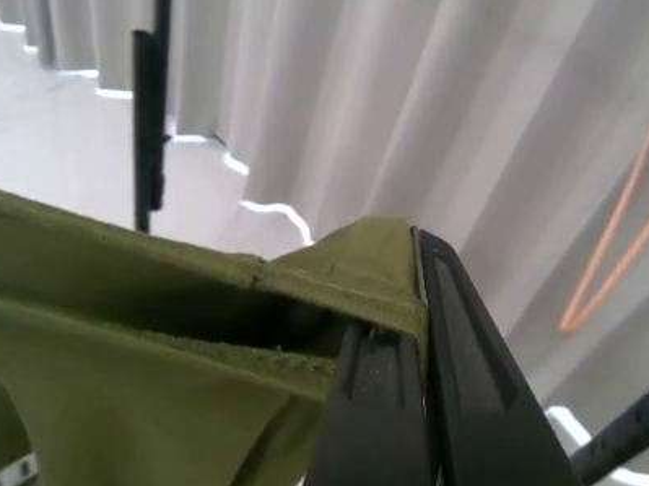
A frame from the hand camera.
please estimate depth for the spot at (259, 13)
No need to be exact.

138 centimetres

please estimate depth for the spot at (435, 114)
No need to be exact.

119 centimetres

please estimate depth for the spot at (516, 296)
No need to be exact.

123 centimetres

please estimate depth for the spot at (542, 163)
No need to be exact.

108 centimetres

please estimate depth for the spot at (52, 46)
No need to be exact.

195 centimetres

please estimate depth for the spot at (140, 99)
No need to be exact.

77 centimetres

